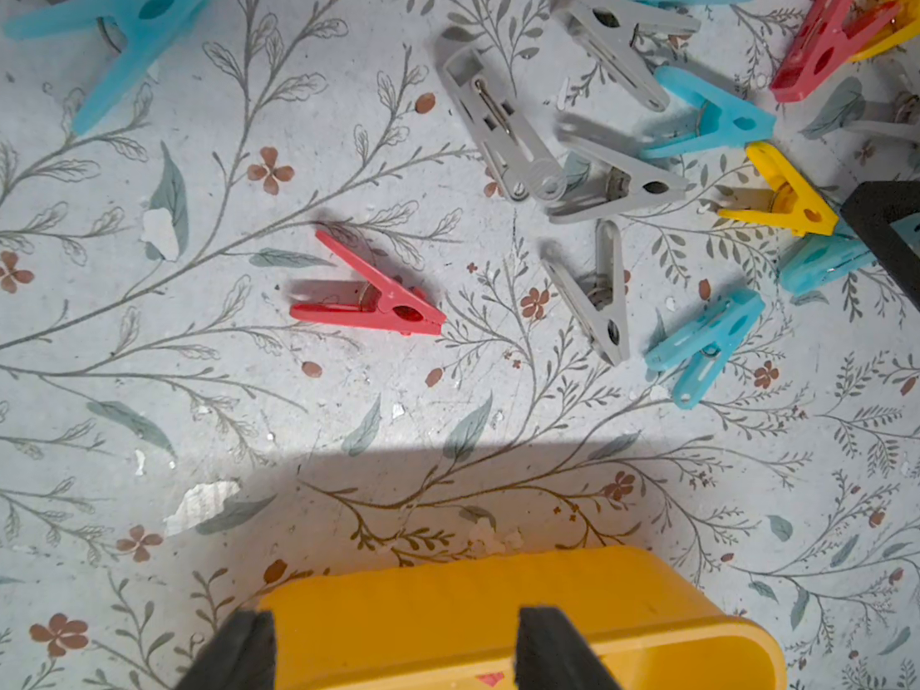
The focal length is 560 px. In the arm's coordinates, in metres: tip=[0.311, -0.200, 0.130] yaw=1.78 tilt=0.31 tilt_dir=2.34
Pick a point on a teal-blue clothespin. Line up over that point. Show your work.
Teal-blue clothespin: at (151, 7)
Going straight down, the gripper lands at: (321, 362)
Offset right in the image ≈ -0.044 m
Offset up in the image ≈ 0.111 m
Image right, in the arm's axes = (cos(yaw), sin(yaw)) = (cos(1.78), sin(1.78)) = (-0.208, 0.978)
Image up, in the arm's axes = (-sin(yaw), cos(yaw)) = (-0.978, -0.208)
Move = offset right × image right + offset up × image up = -0.044 × (-0.208, 0.978) + 0.111 × (-0.978, -0.208) = (-0.099, -0.066) m
Target = tip + move = (0.311, -0.200) + (-0.099, -0.066) = (0.212, -0.266) m
Length of the move = √((-0.099)² + (-0.066)²) = 0.119 m
Lined up before the move (within 0.02 m)? 0.119 ≥ 0.02, so no
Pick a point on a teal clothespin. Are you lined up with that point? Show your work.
Teal clothespin: at (733, 121)
Going straight down, the gripper lands at: (321, 362)
Offset right in the image ≈ 0.171 m
Offset up in the image ≈ 0.082 m
Image right, in the arm's axes = (cos(yaw), sin(yaw)) = (cos(1.78), sin(1.78)) = (-0.208, 0.978)
Image up, in the arm's axes = (-sin(yaw), cos(yaw)) = (-0.978, -0.208)
Move = offset right × image right + offset up × image up = 0.171 × (-0.208, 0.978) + 0.082 × (-0.978, -0.208) = (-0.116, 0.150) m
Target = tip + move = (0.311, -0.200) + (-0.116, 0.150) = (0.195, -0.050) m
Length of the move = √((-0.116)² + 0.150²) = 0.190 m
Lined up (within 0.02 m)? 0.190 ≥ 0.02, so no
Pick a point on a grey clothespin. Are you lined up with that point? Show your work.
Grey clothespin: at (606, 17)
Going straight down, the gripper lands at: (321, 362)
Offset right in the image ≈ 0.106 m
Offset up in the image ≈ 0.114 m
Image right, in the arm's axes = (cos(yaw), sin(yaw)) = (cos(1.78), sin(1.78)) = (-0.208, 0.978)
Image up, in the arm's axes = (-sin(yaw), cos(yaw)) = (-0.978, -0.208)
Move = offset right × image right + offset up × image up = 0.106 × (-0.208, 0.978) + 0.114 × (-0.978, -0.208) = (-0.134, 0.080) m
Target = tip + move = (0.311, -0.200) + (-0.134, 0.080) = (0.177, -0.120) m
Length of the move = √((-0.134)² + 0.080²) = 0.156 m
Lined up (within 0.02 m)? 0.156 ≥ 0.02, so no
